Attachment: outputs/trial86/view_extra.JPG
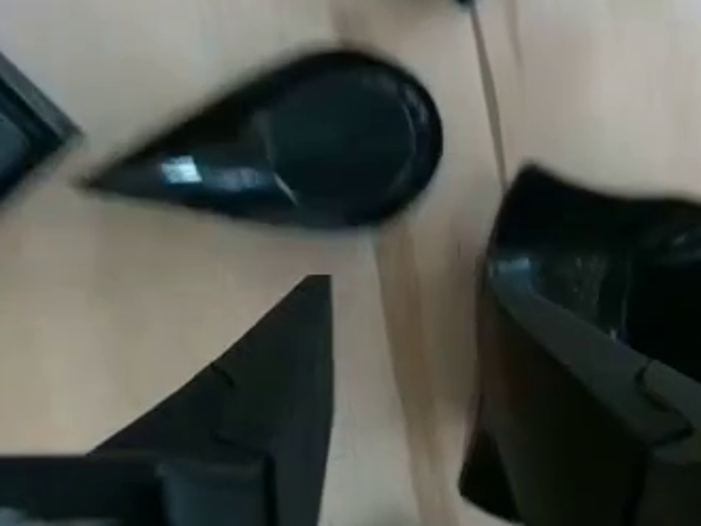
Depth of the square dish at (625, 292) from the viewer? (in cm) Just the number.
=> 19.3
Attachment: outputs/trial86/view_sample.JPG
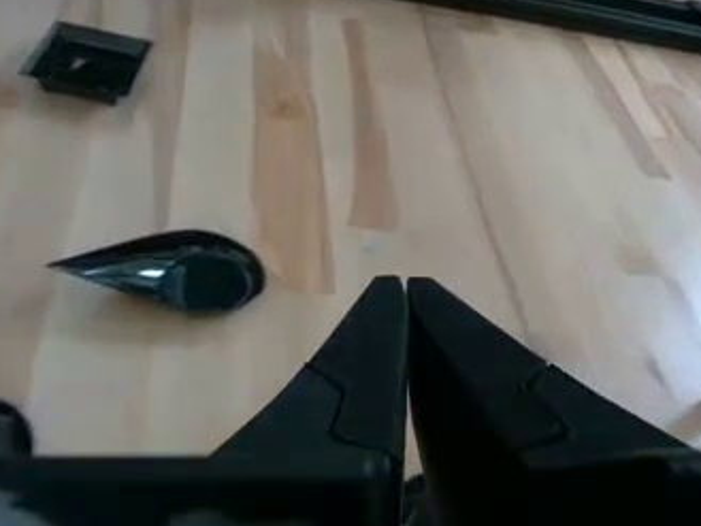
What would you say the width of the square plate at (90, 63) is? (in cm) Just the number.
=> 6.1
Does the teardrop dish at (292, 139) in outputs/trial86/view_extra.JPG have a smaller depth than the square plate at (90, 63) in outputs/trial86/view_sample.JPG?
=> Yes
